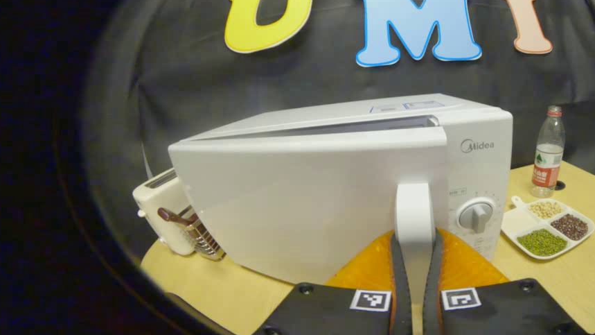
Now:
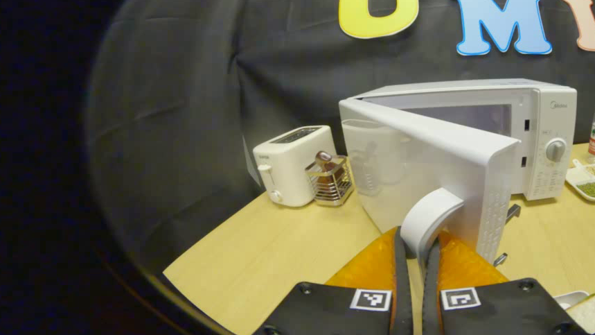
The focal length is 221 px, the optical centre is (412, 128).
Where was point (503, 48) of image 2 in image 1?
[417, 54]
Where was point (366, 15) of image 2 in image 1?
[252, 24]
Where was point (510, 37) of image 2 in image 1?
[427, 41]
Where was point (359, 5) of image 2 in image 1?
[248, 12]
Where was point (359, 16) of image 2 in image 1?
[245, 26]
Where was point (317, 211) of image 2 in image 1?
[200, 263]
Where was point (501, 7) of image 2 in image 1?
[418, 4]
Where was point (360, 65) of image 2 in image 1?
[242, 85]
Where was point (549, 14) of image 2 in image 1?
[480, 11]
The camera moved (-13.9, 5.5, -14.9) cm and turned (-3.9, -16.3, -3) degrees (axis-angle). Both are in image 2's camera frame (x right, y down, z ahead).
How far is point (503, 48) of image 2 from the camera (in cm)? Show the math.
Same point in image 1: (417, 54)
Lens distortion: too large to triangulate
Depth ≈ 68.3 cm
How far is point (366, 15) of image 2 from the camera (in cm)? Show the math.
Same point in image 1: (252, 24)
Lens distortion: too large to triangulate
Depth ≈ 69.2 cm
